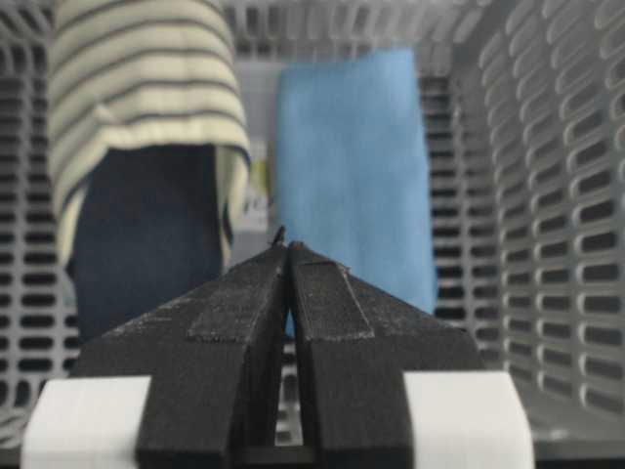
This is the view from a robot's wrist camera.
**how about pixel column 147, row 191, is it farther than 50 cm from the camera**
No

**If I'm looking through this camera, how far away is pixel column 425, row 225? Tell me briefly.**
Roughly 32.0 cm.

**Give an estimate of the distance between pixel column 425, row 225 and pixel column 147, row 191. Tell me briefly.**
About 14.0 cm.

